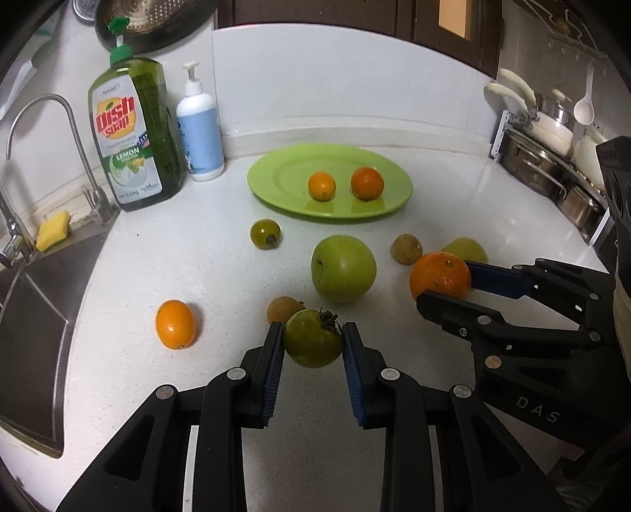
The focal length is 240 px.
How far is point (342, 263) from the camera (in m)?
0.159
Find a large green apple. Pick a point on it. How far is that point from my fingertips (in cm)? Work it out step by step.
Where the fingertips would meet: at (312, 330), depth ≈ 13.1 cm
Large green apple: at (342, 264), depth ≈ 15.9 cm
Ahead = object depth - fingertip depth = 15.9 - 13.1 = 2.8 cm
Right of the fingertips ≈ 2.0 cm
Down from the fingertips ≈ -3.7 cm
Total distance = √(ahead² + right² + down²) = √(2.8² + 2.0² + (-3.7)²) = 5.1 cm
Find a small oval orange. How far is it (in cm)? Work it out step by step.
Pixel: (320, 184)
Edge pixels: (308, 183), (335, 189)
Apparent size = √((335 - 308)² + (189 - 183)²) = 28 px
Physical size ≈ 3.2 cm
Distance = focal length · physical size / apparent size = 240 · 3.2 / 28 = 27.4 cm
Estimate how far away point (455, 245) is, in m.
0.178
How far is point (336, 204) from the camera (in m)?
0.268
